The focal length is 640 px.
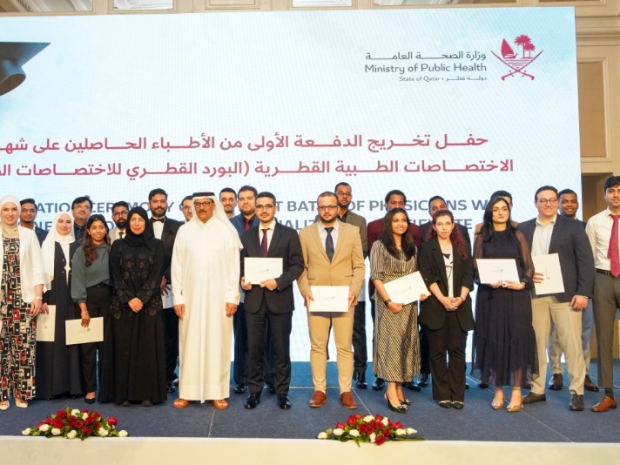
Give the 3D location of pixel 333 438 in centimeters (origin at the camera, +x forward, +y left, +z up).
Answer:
(327, -12, -104)

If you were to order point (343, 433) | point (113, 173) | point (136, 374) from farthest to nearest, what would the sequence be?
point (113, 173), point (136, 374), point (343, 433)

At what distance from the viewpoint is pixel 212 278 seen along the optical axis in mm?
4043

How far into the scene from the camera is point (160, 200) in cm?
460

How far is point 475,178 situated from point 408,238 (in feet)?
7.55

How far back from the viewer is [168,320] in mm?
4522

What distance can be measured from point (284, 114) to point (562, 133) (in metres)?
2.54

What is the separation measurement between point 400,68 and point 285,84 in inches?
43.3

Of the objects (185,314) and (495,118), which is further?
(495,118)

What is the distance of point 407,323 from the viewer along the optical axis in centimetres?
404

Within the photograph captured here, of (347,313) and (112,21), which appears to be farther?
(112,21)

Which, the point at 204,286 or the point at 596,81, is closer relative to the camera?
the point at 204,286

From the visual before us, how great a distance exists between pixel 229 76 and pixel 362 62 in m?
1.27

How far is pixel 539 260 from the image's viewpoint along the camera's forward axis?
4155mm

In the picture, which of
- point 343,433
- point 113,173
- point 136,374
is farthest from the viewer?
point 113,173

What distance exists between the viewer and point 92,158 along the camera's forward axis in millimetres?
5876

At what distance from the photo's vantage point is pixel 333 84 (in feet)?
20.1

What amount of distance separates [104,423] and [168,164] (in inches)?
125

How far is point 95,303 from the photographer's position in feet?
13.3

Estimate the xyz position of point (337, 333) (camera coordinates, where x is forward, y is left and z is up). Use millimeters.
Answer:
(4073, -167, -638)

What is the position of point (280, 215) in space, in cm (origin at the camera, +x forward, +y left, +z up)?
(593, 27, 16)

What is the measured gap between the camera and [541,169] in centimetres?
610

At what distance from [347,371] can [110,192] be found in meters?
3.04
